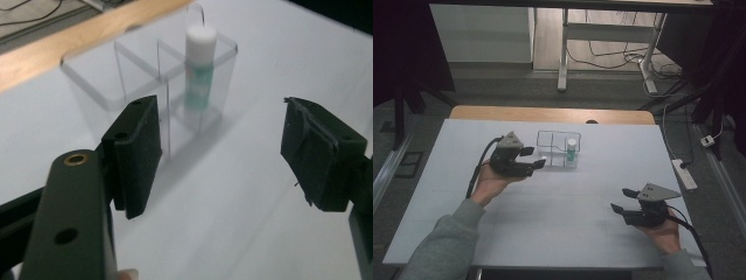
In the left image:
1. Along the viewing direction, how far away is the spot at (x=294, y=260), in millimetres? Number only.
193
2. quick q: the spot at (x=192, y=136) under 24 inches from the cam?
Yes
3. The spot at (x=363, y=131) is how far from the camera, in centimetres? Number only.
27.6
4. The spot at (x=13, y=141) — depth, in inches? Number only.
10.1
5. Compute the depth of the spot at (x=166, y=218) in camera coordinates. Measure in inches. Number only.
8.3
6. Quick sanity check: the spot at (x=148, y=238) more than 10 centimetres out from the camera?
Yes
